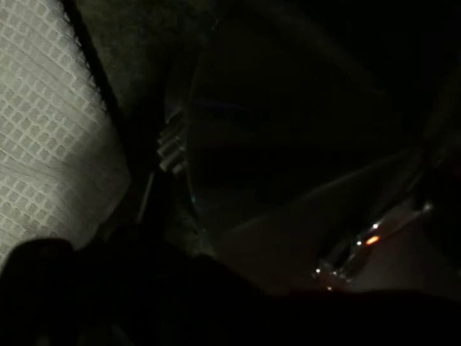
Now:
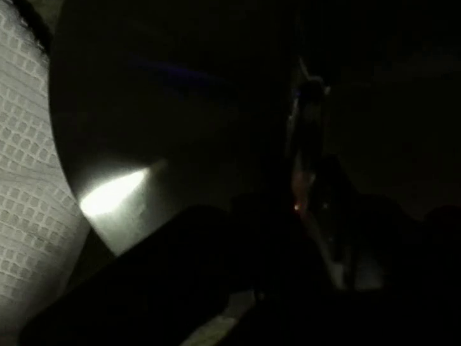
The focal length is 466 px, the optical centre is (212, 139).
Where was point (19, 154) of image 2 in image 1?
[35, 147]
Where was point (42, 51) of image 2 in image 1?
[80, 48]
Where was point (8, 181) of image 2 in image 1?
[17, 173]
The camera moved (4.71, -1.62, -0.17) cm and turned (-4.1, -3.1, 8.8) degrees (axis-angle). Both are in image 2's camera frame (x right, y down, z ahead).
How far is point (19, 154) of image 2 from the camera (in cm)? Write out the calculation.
Same point in image 1: (35, 147)
Lens distortion: small
Corrected for the turn = (35, 147) rotated by (4.1, 3.1, -8.8) degrees = (64, 138)
Disparity in x = 64 − 19 = 45 px
Pixels from centre = 64 − 212 = -148 px
Depth = (focal length × move right − pixels from centre × move ahead) ÷ disparity = (466 × 4.71 − (-148) × (-0.17)) ÷ 45 = (2194.86 − 25.16) ÷ 45 = 2169.7 ÷ 45 = 48.2 cm
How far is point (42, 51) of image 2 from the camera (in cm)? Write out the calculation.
Same point in image 1: (80, 48)
Lens distortion: small
Corrected for the turn = (80, 48) rotated by (4.1, 3.1, -8.8) degrees = (90, 34)
Disparity in x = 90 − 42 = 48 px
Pixels from centre = 90 − 212 = -122 px
Depth = (focal length × move right − pixels from centre × move ahead) ÷ disparity = (466 × 4.71 − (-122) × (-0.17)) ÷ 48 = (2194.86 − 20.74) ÷ 48 = 2174.12 ÷ 48 = 45.3 cm
